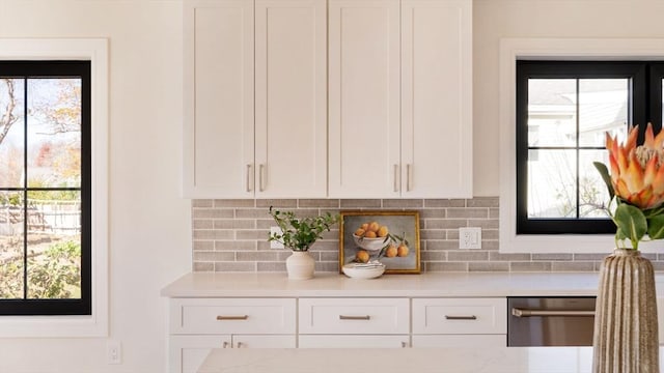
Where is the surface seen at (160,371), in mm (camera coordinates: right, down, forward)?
(-966, 1042, 2904)

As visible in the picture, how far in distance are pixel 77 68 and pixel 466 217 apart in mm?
2362

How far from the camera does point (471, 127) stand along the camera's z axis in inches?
101

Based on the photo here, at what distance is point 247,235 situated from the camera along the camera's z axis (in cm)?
291

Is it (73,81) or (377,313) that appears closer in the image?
(377,313)

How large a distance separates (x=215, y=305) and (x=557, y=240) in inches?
74.6

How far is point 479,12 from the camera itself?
2.90m

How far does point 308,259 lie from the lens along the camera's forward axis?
2.62m

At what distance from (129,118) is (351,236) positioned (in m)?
1.41

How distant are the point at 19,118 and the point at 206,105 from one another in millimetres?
1223

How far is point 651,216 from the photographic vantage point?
969 millimetres

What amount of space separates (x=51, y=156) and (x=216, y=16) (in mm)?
1290

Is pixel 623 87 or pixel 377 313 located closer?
pixel 377 313

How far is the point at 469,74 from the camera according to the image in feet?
8.44

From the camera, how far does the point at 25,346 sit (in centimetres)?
288

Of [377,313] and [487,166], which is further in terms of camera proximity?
[487,166]

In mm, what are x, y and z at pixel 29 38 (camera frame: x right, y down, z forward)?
(-1666, -815, 2844)

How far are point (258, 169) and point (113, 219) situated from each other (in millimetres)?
957

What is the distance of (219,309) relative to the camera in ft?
7.83

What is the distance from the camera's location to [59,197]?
296 cm

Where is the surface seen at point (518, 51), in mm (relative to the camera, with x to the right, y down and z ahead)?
(1037, -754, 2875)
